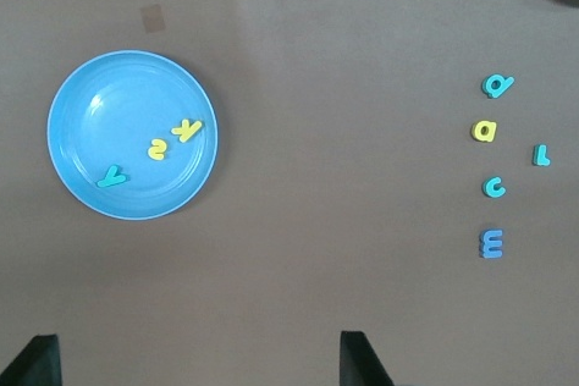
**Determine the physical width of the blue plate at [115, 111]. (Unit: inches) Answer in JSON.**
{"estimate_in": 7.8}

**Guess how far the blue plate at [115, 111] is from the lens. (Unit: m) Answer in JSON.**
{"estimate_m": 0.563}

